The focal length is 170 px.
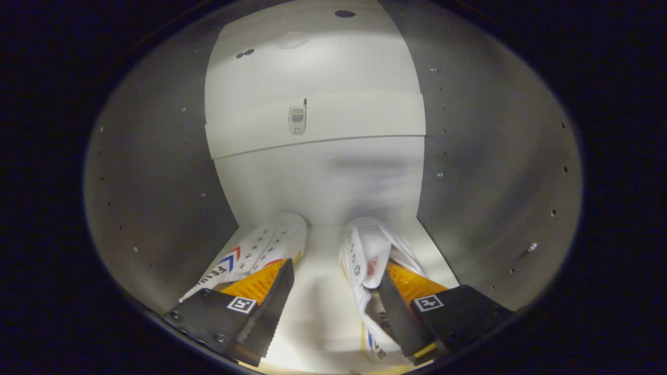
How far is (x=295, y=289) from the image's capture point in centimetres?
16.8

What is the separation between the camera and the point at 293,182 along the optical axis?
0.261m

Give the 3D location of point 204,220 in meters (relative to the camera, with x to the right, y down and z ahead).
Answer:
(-0.218, 0.049, 0.212)

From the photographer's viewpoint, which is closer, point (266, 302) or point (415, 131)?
point (266, 302)

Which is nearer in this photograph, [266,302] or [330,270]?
[266,302]

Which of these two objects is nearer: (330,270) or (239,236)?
(330,270)

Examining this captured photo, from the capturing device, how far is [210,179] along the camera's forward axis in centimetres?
23.6

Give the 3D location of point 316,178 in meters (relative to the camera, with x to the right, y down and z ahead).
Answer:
(-0.035, -0.028, 0.257)

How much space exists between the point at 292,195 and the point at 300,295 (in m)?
0.176

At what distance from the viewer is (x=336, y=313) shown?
0.435ft

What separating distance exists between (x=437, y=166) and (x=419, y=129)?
0.231 ft

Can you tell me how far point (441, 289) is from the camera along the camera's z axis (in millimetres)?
79

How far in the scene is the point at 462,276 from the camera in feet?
0.417

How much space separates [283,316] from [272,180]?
224 mm

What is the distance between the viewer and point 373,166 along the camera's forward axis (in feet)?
0.807

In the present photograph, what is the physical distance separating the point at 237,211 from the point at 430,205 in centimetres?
34.1

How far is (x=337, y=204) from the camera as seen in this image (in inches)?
10.99
